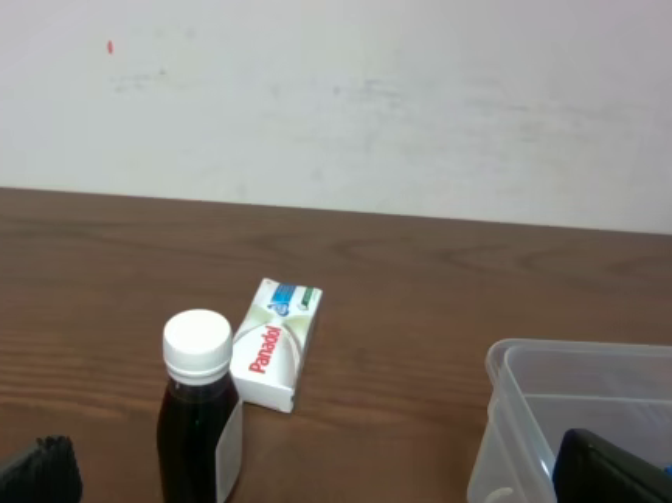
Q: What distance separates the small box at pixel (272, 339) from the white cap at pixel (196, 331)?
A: Approximately 135 millimeters.
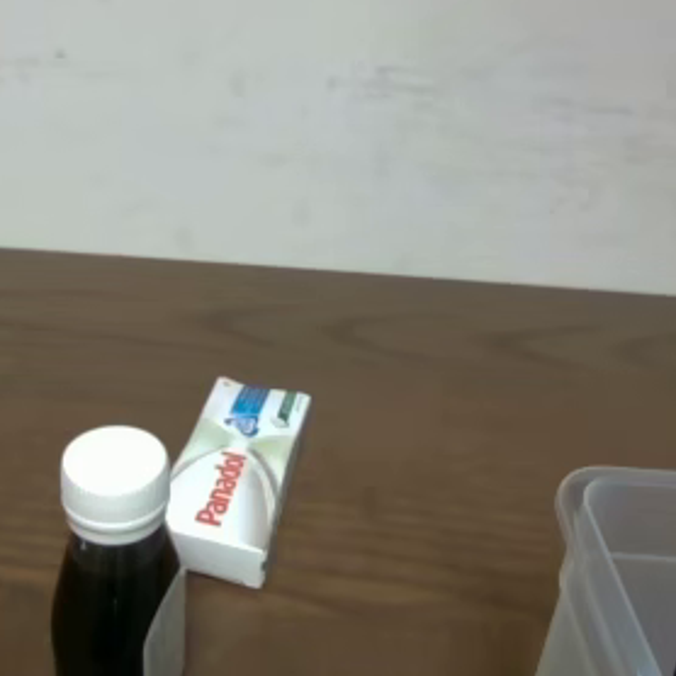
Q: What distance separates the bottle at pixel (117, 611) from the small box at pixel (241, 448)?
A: Approximately 150 millimeters.
